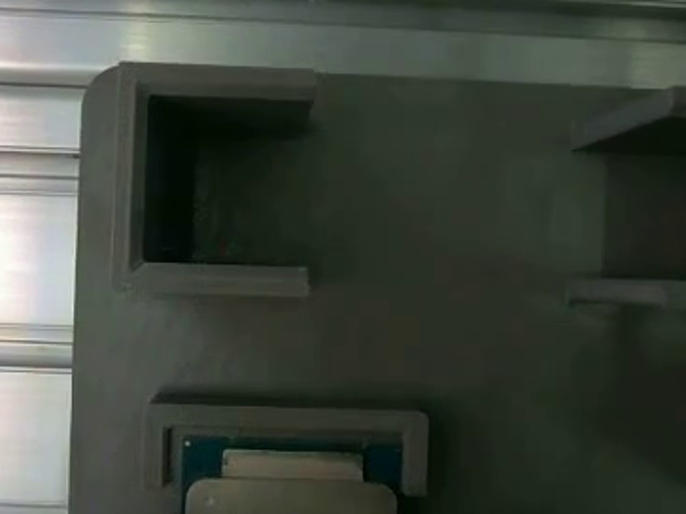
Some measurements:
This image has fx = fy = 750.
How far into the scene is point (70,414), counting from the camera? 16.2 centimeters
Estimate the real-world distance between point (91,195) and point (548,477). 11.8 centimeters
Based on this photo, what's the distance between point (195,237) and point (140,327)? 2.3 centimeters
Depth to point (671,195), please. 17.2 centimeters
What distance is point (195,237) from the camera at? 15.9 centimeters
camera to point (424,411) distance pls 16.6 centimeters
Quick check: how far is point (671,195) from point (70,414)? 14.2 centimeters
